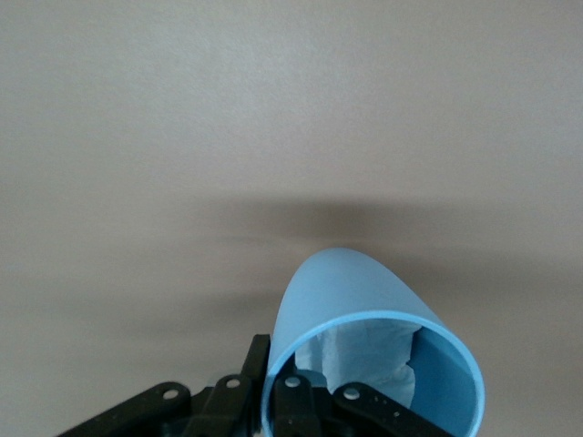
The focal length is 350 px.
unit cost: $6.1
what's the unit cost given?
The unit cost is $6.1.
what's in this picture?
A black gripper is holding a light blue cup with some pale, crumpled material inside, in front of a plain greyish surface.
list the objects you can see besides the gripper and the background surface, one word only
cup
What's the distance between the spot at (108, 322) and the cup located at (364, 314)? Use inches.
9.8
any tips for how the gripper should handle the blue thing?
Grip the rim gently, don't squeeze.
